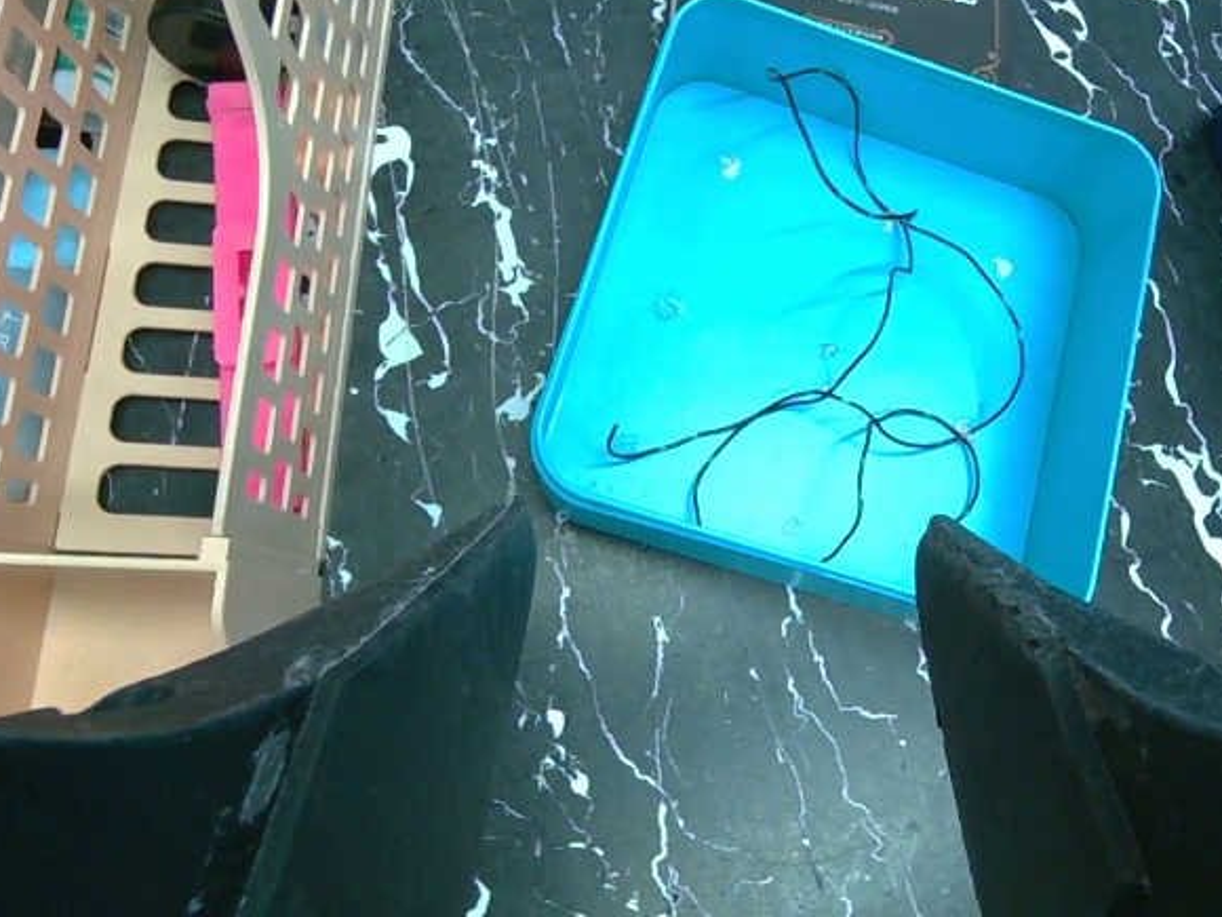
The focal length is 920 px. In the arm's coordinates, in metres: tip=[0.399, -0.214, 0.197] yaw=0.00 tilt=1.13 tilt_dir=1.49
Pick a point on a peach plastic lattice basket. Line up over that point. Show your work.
Peach plastic lattice basket: at (36, 599)
Spot straight below the gripper: (634, 592)
Gap right in the picture ≈ -0.186 m
Gap up in the picture ≈ -0.006 m
Picture right, in the arm's axes = (cos(yaw), sin(yaw)) = (cos(0.00), sin(0.00)) = (1.000, 0.000)
Picture up, in the arm's axes = (-sin(yaw), cos(yaw)) = (0.000, 1.000)
Move = gap right · picture right + gap up · picture up = -0.186 · (1.000, 0.000) + (-0.006) · (0.000, 1.000) = (-0.186, -0.006) m
New position = tip + move = (0.399, -0.214) + (-0.186, -0.006) = (0.213, -0.220) m
Length of the move = √((-0.186)² + (-0.006)²) = 0.186 m
Already lined up (within 0.02 m)? 0.186 ≥ 0.02, so no
